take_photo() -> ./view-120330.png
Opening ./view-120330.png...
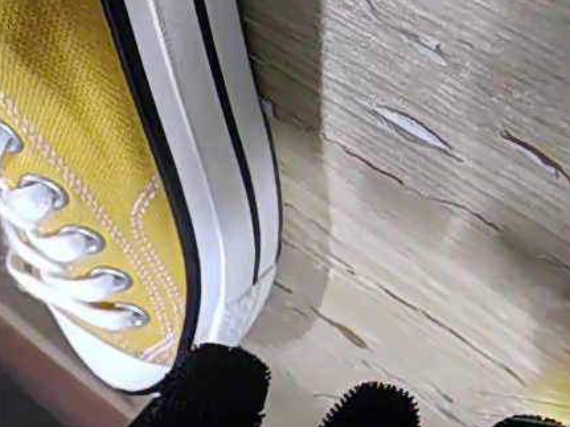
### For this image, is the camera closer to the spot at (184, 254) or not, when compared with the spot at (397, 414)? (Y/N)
N

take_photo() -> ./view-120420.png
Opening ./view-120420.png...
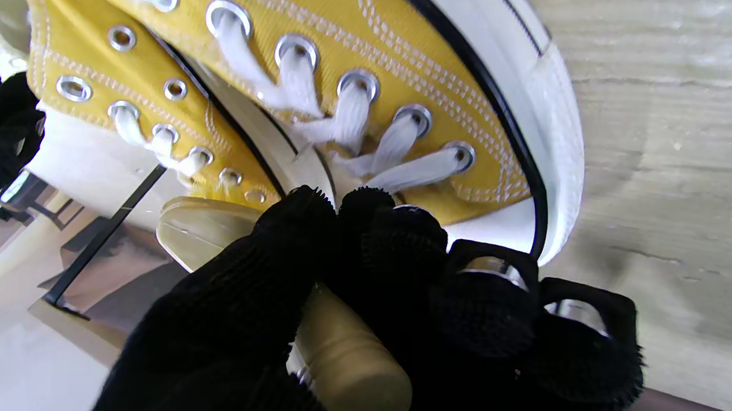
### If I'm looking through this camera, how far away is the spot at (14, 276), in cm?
About 67.8 centimeters from the camera.

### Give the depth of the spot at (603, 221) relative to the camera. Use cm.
Its depth is about 16.5 centimeters.

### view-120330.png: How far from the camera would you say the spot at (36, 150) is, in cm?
14.5 centimeters.

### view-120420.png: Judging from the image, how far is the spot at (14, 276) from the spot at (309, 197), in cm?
Estimated: 90.8 centimeters.

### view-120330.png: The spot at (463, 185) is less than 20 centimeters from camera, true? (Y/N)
Y

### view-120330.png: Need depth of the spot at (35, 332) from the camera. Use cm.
Roughly 51.0 centimeters from the viewpoint.

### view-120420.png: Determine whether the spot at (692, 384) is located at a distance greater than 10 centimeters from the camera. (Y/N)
Y

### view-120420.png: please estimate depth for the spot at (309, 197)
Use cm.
Maybe 9.7 centimeters.

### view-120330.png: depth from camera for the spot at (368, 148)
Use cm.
Estimated at 16.5 centimeters.

